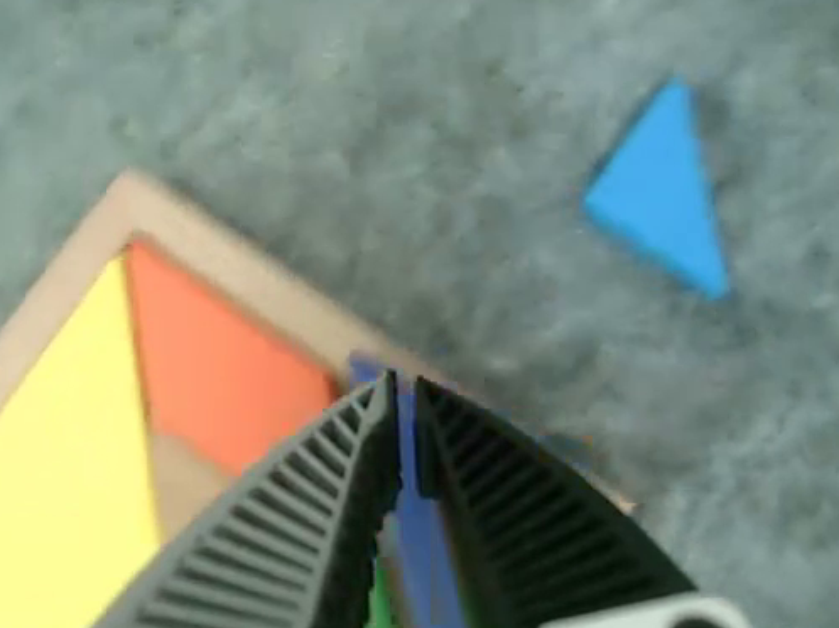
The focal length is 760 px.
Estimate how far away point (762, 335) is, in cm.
14.1
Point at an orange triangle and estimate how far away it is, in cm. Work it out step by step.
Location: (232, 389)
Edges: (154, 431), (239, 311)
Apparent size = √((239 - 154)² + (431 - 311)²) = 147 px
Physical size ≈ 2.6 cm
Distance from the camera = focal length × physical size / apparent size = 760 × 2.6 / 147 = 13.4 cm
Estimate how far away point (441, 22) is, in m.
0.156
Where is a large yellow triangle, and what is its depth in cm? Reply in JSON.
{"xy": [51, 527], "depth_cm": 13.6}
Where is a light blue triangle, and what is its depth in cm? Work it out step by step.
Location: (650, 198)
Edges: (588, 211), (707, 186)
Apparent size = √((707 - 588)² + (211 - 186)²) = 122 px
Physical size ≈ 2.2 cm
Distance from the camera = focal length × physical size / apparent size = 760 × 2.2 / 122 = 13.7 cm
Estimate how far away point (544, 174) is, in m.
0.151
